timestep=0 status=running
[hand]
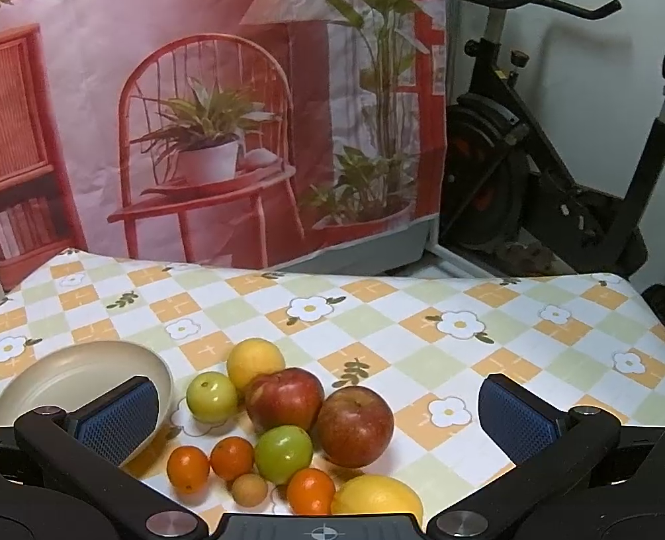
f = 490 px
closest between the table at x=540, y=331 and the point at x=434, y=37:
table at x=540, y=331
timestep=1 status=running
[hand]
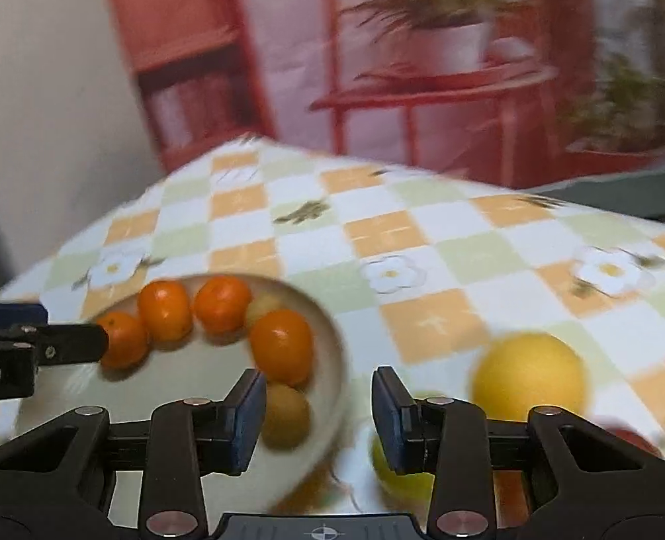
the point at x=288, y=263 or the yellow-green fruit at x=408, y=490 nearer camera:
yellow-green fruit at x=408, y=490
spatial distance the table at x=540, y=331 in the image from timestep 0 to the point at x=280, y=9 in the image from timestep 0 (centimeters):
87.2
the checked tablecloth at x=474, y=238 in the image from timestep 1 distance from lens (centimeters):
35.8
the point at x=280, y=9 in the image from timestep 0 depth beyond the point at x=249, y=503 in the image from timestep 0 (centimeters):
64.6
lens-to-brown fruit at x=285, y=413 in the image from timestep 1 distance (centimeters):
22.2
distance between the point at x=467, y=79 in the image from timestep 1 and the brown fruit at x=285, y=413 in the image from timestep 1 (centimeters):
74.4
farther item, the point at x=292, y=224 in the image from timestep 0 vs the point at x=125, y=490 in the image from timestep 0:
point at x=292, y=224 in the image from timestep 0
